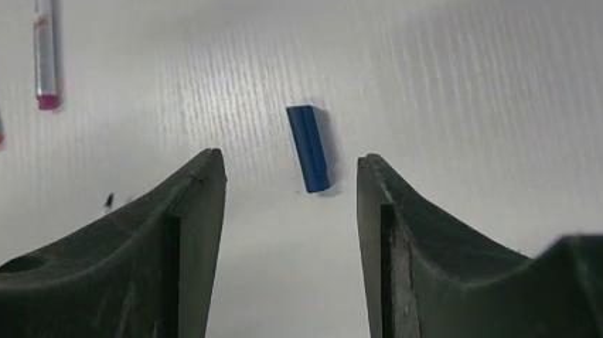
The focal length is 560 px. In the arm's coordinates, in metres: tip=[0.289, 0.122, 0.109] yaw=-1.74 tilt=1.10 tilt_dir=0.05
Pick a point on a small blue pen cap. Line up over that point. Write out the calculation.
Small blue pen cap: pixel (303, 122)
Where the gripper would land: (398, 173)
Error right in the picture ≈ -0.041 m
Error up in the picture ≈ 0.024 m
Picture right, in the arm's axes = (cos(yaw), sin(yaw)) = (cos(-1.74), sin(-1.74)) = (-0.168, -0.986)
Picture up, in the arm's axes = (-sin(yaw), cos(yaw)) = (0.986, -0.168)
Move = error right * picture right + error up * picture up = -0.041 * (-0.168, -0.986) + 0.024 * (0.986, -0.168) = (0.031, 0.036) m
Target = tip + move = (0.289, 0.122) + (0.031, 0.036) = (0.320, 0.158) m
Distance to move = sqrt(0.031^2 + 0.036^2) = 0.048 m
Lined up to begin with (within 0.02 m)? 0.048 >= 0.02, so no
